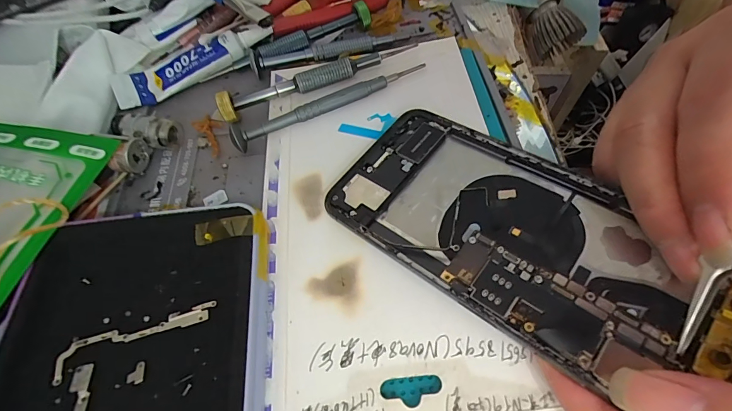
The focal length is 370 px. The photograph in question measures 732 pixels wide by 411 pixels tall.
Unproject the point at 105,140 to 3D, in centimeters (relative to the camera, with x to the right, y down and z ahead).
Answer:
(-13.5, -3.3, 19.3)

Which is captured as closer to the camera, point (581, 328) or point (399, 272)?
point (581, 328)

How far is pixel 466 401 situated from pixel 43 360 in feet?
0.52

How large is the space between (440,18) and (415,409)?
25.2cm

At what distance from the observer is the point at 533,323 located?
0.13 m

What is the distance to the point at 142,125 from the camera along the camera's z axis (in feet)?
0.69

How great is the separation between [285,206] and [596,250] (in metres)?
0.14

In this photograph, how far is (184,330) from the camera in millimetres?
149

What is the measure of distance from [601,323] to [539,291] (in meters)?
0.02

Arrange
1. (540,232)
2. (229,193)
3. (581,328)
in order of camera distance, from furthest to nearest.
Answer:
(229,193) > (540,232) > (581,328)

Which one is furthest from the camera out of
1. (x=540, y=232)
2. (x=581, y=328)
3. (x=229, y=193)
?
(x=229, y=193)

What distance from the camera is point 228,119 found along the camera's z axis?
22.0cm

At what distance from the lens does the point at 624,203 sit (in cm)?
15.3

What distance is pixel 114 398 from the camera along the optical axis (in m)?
0.14

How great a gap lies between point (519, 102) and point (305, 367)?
18.8 cm

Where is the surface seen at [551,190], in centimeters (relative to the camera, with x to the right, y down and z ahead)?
(8.1, -0.7, 16.4)

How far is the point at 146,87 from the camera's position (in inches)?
9.53

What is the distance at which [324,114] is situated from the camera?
8.43 inches

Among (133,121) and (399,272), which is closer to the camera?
(399,272)

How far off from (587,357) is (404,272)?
6.9 centimetres

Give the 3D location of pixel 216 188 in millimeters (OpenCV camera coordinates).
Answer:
(-82, -9, 203)

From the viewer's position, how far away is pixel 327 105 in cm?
21.2

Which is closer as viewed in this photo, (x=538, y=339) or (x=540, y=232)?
(x=538, y=339)
